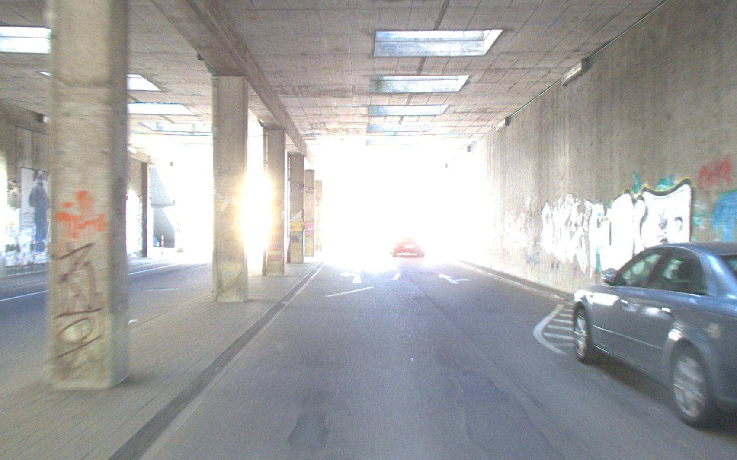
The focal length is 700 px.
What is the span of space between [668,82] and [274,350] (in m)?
7.47

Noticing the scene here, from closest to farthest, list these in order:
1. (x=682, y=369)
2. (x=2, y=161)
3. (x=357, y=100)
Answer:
1. (x=682, y=369)
2. (x=357, y=100)
3. (x=2, y=161)

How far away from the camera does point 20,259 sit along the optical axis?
2200 centimetres

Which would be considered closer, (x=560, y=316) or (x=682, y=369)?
(x=682, y=369)

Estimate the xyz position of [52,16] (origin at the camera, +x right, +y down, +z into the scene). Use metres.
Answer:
(-2.84, -1.83, 6.29)

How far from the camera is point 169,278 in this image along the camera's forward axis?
20.9 metres

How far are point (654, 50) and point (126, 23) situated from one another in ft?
29.1

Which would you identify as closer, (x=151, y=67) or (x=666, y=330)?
(x=666, y=330)

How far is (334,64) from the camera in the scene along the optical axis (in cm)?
1515

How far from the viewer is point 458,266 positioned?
2804 cm

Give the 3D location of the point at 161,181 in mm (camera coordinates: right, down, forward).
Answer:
(-11536, -2574, 39177)

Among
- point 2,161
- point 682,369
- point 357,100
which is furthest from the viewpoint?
point 2,161

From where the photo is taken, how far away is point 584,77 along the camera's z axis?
15355mm

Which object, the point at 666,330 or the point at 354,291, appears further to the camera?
the point at 354,291

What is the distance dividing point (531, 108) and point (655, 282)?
47.0ft

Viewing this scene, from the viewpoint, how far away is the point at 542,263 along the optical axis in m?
18.9

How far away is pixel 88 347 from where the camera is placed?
6.14 metres

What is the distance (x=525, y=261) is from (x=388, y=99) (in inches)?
246

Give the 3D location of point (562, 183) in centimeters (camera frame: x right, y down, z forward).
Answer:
(473, -107, 1697)

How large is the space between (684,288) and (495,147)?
1977 cm

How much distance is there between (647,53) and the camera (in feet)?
39.3

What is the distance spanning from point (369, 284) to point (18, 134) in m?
12.1

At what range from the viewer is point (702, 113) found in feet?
33.1
